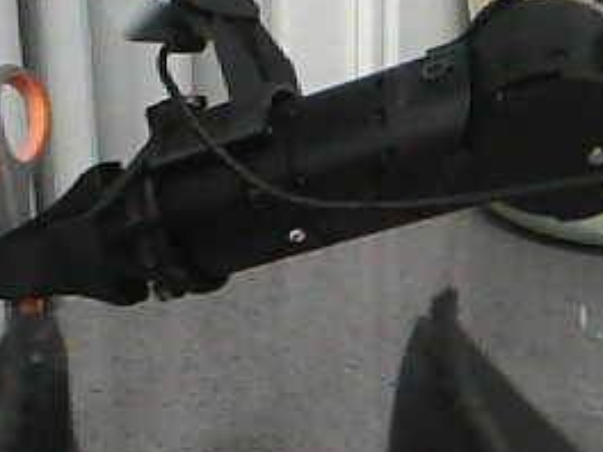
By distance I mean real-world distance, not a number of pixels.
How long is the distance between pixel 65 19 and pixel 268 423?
336 mm

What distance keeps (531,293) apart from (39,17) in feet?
1.449

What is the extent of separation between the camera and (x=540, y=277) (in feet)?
3.092

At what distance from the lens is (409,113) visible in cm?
38.1

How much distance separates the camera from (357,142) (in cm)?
38.5

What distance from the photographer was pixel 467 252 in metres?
0.980

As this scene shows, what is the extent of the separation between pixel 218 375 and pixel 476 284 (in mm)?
238

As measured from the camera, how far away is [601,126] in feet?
1.163

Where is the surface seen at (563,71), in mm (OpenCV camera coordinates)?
(81, -48, 352)

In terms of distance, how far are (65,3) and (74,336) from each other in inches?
9.97

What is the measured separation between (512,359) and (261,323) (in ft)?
0.614

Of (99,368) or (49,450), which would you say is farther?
(99,368)

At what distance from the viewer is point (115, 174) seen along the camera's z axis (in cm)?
42.5

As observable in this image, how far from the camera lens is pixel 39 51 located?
2.789 ft

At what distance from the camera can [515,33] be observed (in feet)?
1.253

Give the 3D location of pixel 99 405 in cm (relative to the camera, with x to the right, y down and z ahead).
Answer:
(-13.7, 12.0, 78.1)

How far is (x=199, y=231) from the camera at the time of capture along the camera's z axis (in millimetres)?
408

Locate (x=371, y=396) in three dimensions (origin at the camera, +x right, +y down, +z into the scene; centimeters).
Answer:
(4.7, 11.4, 79.4)

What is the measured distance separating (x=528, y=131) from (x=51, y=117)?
1.920ft
